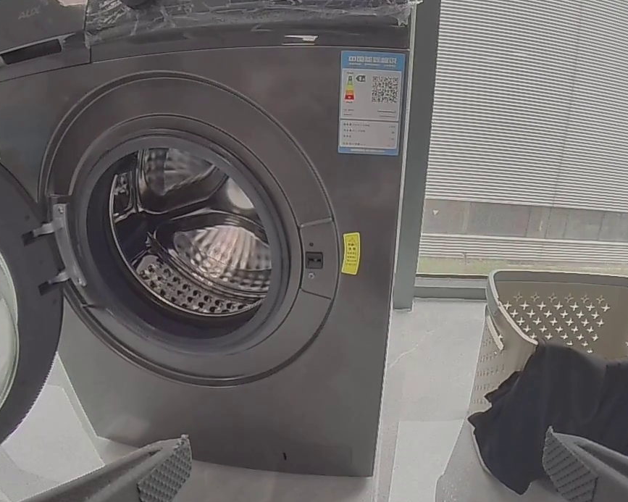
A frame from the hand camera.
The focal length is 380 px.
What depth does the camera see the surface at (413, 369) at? 93.8 cm
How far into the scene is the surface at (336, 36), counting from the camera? 35.6 cm
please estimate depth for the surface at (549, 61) 96.4 cm
